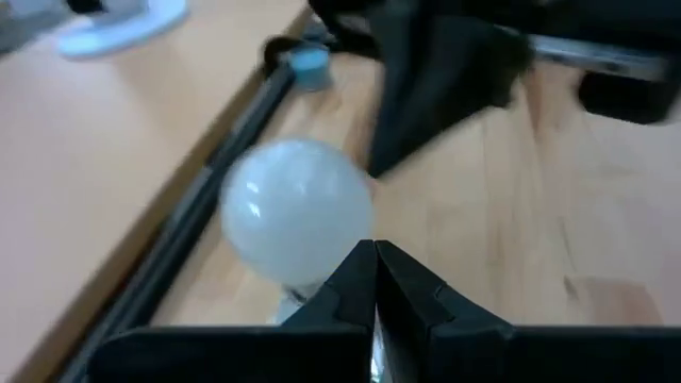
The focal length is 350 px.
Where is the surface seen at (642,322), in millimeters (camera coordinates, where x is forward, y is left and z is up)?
(202, -177, -76)

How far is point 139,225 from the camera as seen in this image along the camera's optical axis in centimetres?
33.4

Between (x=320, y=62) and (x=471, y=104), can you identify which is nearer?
(x=471, y=104)

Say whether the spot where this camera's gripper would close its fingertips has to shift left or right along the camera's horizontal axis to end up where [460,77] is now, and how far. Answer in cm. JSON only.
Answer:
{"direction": "right", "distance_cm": 4.1}

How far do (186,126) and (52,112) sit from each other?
11.54 inches

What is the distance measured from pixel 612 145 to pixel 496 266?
0.17 metres

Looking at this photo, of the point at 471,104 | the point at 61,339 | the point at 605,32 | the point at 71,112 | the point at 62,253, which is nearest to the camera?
the point at 605,32

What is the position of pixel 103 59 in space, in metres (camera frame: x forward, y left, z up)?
(0.677, 0.476, 0.269)

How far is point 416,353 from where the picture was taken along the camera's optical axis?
0.07m

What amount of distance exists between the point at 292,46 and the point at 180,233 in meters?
0.32

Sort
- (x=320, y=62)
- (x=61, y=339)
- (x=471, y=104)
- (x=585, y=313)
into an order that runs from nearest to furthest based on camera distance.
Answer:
(x=471, y=104)
(x=585, y=313)
(x=61, y=339)
(x=320, y=62)

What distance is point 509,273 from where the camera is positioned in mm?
237

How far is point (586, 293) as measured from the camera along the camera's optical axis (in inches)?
8.64

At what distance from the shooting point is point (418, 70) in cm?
16.1

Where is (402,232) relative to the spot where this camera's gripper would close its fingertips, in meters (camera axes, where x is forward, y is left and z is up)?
(0.167, -0.037, -0.011)

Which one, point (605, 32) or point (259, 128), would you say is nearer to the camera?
point (605, 32)

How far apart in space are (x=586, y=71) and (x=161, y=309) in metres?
0.31

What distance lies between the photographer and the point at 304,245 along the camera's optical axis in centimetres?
13.2

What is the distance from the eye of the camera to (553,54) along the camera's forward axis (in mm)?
145

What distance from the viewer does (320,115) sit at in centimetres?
41.2

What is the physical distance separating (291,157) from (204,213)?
0.21 metres

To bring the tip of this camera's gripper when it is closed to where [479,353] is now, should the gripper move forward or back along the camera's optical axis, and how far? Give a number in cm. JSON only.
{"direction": "back", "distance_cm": 6.7}

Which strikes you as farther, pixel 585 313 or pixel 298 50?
pixel 298 50

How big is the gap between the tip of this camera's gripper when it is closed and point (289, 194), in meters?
0.04

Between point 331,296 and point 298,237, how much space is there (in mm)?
66

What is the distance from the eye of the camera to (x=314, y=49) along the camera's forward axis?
45.5 cm

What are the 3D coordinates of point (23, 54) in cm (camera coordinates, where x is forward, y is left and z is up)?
(79.9, 74.7, 32.7)
